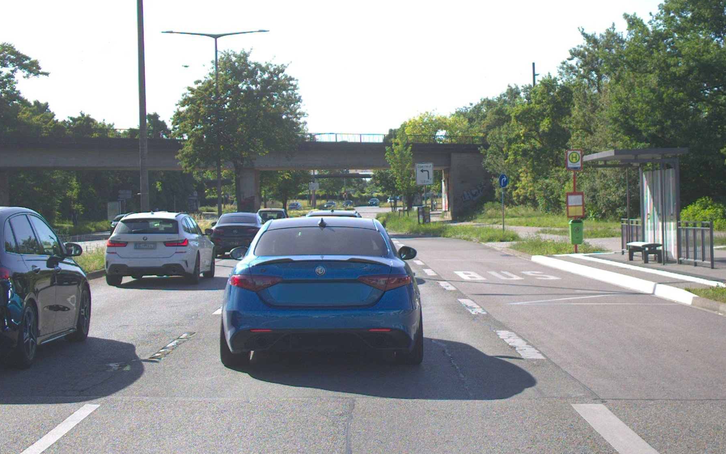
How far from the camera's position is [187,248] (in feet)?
86.6

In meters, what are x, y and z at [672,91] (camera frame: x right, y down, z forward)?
(13.73, -5.97, 61.48)

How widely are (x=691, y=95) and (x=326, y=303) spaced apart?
51.5 meters

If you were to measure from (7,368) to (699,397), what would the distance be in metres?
5.85

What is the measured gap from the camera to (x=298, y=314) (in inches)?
464

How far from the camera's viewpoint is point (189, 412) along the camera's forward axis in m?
10.4

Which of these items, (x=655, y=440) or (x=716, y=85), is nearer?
(x=655, y=440)

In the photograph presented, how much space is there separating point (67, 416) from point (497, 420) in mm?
3146

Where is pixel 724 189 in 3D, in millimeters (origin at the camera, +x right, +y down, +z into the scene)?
(16947, -1728, 64779)

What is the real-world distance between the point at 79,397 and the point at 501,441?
3721mm

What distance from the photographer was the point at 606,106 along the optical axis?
73986mm

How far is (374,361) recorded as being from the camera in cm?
1199

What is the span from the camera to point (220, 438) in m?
9.28

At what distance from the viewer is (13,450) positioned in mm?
8865

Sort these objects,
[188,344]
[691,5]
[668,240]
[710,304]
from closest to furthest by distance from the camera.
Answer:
[188,344], [710,304], [668,240], [691,5]

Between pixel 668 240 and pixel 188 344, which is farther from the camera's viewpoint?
pixel 668 240

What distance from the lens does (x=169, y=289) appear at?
25.9 meters

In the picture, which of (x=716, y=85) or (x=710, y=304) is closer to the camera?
(x=710, y=304)

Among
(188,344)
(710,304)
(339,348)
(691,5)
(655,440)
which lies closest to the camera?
(655,440)

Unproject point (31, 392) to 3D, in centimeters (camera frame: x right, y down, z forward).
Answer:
(-273, 136, 1145)

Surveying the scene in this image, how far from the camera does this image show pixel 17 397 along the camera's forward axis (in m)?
11.2

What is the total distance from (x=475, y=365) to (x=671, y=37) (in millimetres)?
52028

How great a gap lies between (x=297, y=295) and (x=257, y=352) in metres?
0.73
